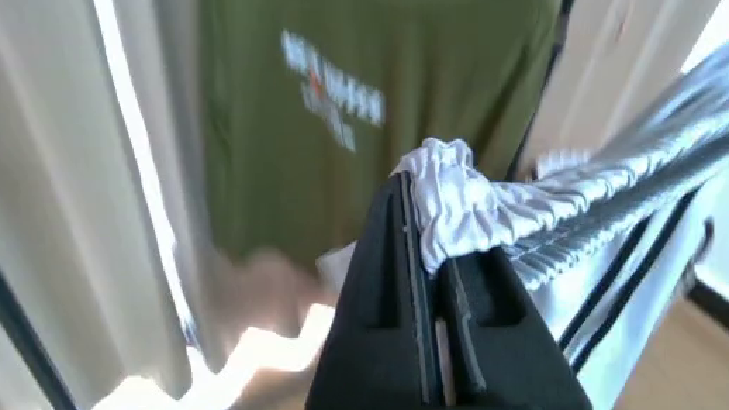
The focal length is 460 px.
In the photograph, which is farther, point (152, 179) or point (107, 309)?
point (107, 309)

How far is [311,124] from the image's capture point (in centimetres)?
56.7

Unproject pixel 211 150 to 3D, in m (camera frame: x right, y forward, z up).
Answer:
(-0.213, 0.653, 0.077)

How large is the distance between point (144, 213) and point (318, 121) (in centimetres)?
32.4

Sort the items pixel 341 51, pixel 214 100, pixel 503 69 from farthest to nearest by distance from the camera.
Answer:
pixel 214 100, pixel 341 51, pixel 503 69

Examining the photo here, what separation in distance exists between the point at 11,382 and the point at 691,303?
64.60 inches

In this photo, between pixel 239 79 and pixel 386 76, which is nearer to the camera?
pixel 386 76

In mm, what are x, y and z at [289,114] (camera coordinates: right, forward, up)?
(-94, 582, 113)

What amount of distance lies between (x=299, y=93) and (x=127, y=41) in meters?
0.202

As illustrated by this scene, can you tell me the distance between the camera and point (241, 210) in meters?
0.693

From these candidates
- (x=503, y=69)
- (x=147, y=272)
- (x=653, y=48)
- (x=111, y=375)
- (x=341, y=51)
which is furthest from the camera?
(x=653, y=48)

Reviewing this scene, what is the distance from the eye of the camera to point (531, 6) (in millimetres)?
376

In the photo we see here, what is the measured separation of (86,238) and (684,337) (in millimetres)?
1427

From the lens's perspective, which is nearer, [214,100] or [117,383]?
[214,100]

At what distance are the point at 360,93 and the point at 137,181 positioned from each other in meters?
0.363

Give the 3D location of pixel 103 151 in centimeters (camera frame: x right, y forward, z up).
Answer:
(-34.2, 61.5, 7.0)

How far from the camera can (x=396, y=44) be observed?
451 millimetres

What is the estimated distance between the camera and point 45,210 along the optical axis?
661 millimetres

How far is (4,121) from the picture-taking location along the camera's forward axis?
0.573 m

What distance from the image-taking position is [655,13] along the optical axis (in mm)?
1013

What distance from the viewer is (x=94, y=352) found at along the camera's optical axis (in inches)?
33.72

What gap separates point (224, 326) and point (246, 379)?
180 millimetres

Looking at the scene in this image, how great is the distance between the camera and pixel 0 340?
71.4 centimetres
